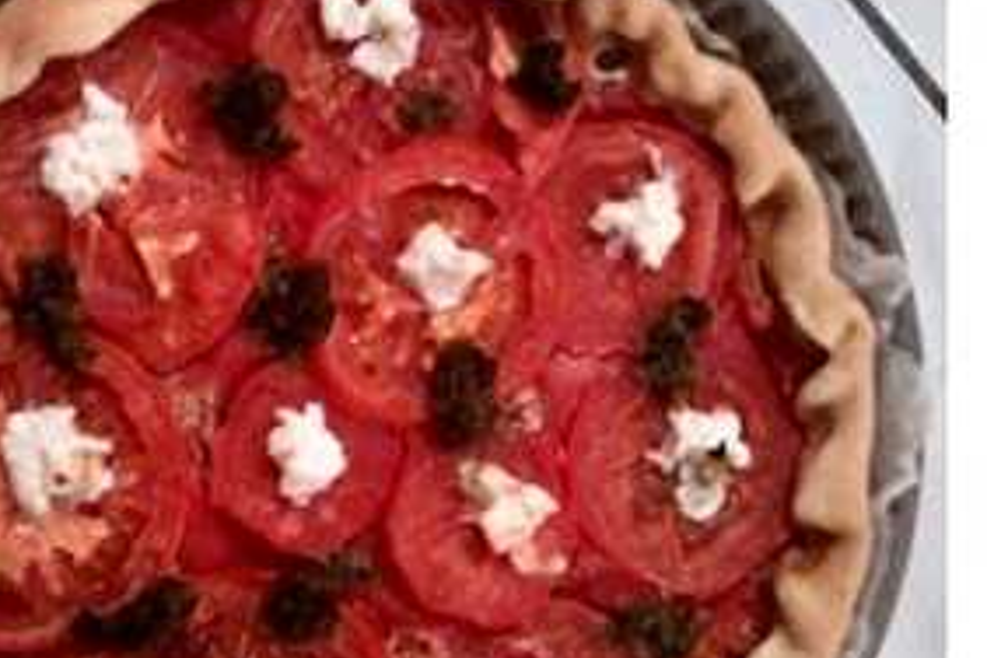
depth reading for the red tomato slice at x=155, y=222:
831 mm.
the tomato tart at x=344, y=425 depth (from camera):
836 mm.
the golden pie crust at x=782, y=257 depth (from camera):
853 mm.
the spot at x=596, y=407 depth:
845 mm.
